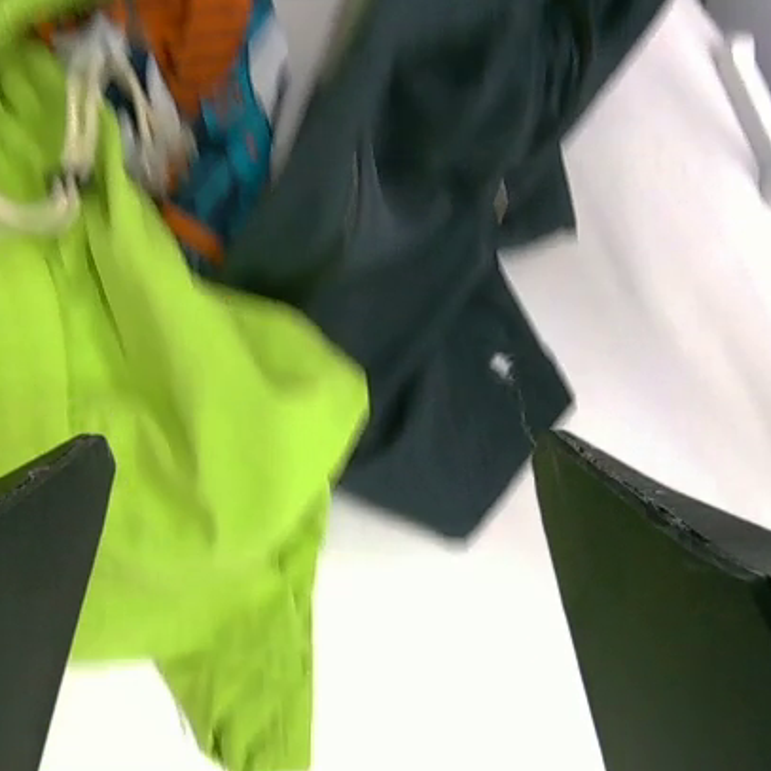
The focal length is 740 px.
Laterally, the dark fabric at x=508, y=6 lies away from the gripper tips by 9 cm right.
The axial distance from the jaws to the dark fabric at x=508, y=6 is 26 cm.
